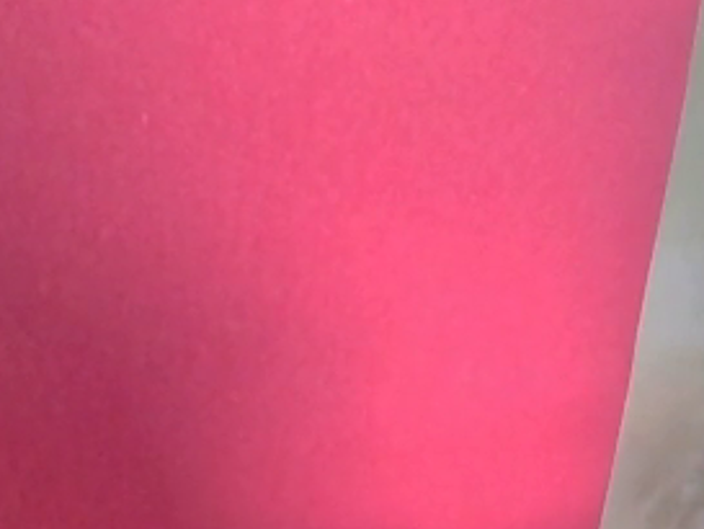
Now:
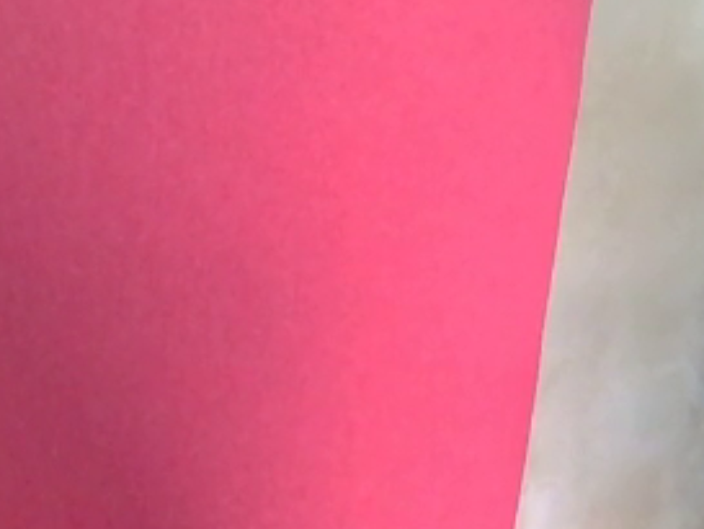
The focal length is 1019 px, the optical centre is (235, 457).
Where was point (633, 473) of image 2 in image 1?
[683, 360]
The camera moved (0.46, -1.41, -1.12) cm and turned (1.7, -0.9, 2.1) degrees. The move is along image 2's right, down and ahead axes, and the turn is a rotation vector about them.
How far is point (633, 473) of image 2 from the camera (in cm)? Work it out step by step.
Match in image 1: (683, 360)
Lens distortion: small
Without the rotation = (683, 360) rotated by (-1.7, 0.9, -2.1) degrees = (698, 373)
Shift in y = 373 - 473 = -100 px
Pixels from centre = 373 - 457 = -84 px
Depth = (focal length * move down - pixels from centre * move ahead) / shift = (1019 * (-1.41) - (-84) * (-1.12)) / (-100) = (-1436.79 - 94.08) / (-100) = -1530.87 / (-100) = 15.3 cm
